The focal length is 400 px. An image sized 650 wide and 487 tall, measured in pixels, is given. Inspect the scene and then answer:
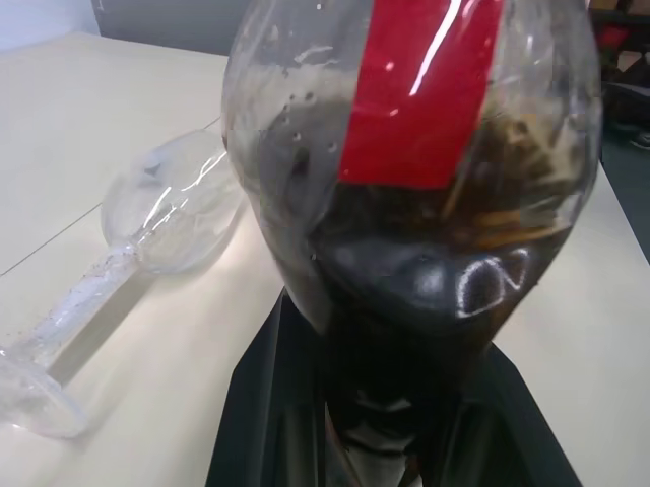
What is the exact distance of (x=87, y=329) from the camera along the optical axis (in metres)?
0.212

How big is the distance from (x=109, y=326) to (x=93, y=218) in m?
0.107

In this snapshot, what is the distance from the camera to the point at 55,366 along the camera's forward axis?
194mm

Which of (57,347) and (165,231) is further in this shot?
(165,231)

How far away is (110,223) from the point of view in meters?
0.220

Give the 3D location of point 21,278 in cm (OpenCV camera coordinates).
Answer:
(-18.2, 2.0, 23.9)

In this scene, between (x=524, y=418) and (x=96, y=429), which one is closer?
(x=524, y=418)

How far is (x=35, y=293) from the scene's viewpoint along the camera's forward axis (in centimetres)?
23.0

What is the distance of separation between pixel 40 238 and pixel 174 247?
113mm

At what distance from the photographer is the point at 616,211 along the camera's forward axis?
1.093 ft

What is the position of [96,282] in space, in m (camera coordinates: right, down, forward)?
(-0.109, 0.018, 0.190)

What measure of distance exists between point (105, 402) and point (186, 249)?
90 millimetres

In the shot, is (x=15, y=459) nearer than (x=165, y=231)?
Yes

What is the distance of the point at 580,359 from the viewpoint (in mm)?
216

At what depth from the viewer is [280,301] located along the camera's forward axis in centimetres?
7.6

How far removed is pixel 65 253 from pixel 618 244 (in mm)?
392

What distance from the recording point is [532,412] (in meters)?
0.062
